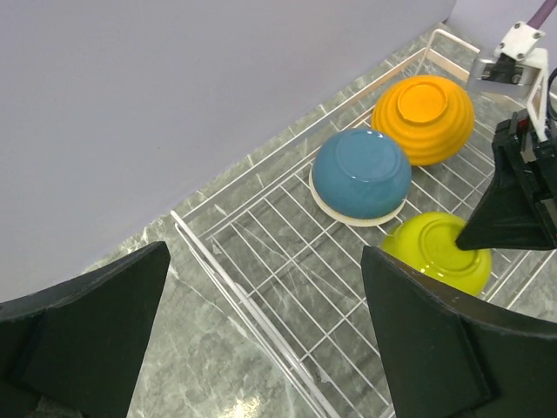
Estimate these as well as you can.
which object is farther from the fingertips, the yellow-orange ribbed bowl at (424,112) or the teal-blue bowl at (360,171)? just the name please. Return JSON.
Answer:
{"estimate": "yellow-orange ribbed bowl"}
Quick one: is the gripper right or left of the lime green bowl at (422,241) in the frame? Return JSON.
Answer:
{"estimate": "left"}
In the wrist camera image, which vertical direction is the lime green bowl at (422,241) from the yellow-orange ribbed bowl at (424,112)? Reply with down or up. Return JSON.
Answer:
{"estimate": "down"}
